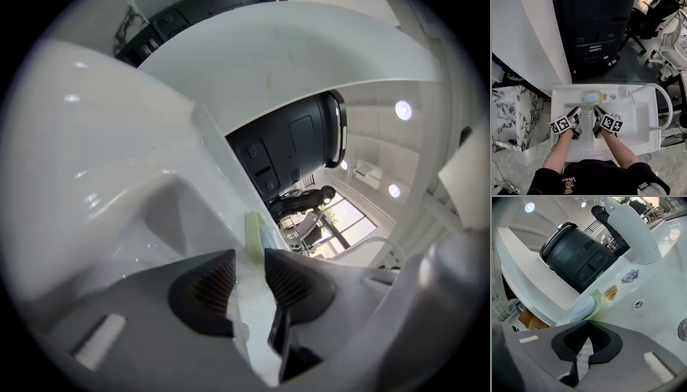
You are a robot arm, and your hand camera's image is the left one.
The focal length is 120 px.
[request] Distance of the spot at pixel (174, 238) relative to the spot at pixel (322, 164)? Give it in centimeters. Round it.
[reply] 78 centimeters
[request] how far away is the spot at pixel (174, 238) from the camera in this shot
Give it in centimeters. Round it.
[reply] 9 centimeters
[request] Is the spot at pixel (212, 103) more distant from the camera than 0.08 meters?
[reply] Yes
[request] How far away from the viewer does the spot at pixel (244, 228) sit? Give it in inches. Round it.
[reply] 6 inches
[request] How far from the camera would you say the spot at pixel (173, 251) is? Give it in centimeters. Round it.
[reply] 9 centimeters
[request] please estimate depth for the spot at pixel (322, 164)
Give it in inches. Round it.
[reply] 24 inches
